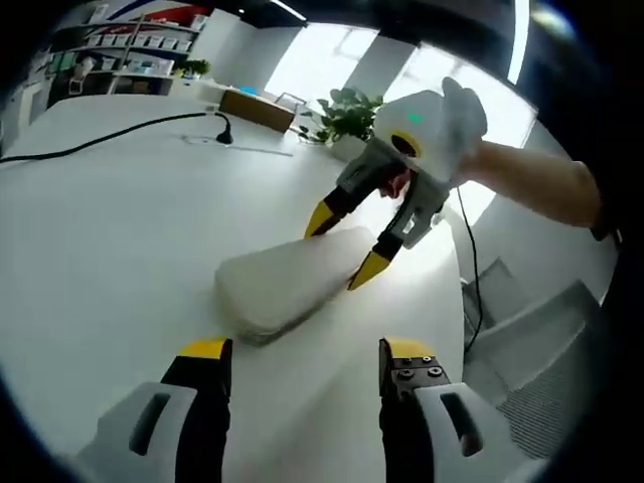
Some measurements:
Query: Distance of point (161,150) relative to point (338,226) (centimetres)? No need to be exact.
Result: 32
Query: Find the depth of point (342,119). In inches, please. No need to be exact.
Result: 31
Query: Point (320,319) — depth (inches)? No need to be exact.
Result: 7
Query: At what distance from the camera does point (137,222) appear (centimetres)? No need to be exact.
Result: 14
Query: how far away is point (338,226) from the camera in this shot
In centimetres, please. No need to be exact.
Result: 34
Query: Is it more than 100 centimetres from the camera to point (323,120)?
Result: No.
